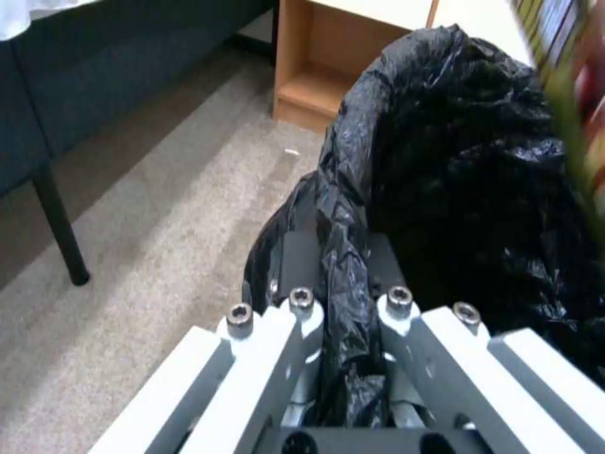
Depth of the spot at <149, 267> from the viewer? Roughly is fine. 58 centimeters
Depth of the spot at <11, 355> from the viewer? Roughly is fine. 45 centimeters
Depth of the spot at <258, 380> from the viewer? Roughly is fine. 7 centimeters
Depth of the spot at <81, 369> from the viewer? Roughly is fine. 45 centimeters
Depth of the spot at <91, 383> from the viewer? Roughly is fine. 44 centimeters
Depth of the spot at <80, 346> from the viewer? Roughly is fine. 47 centimeters
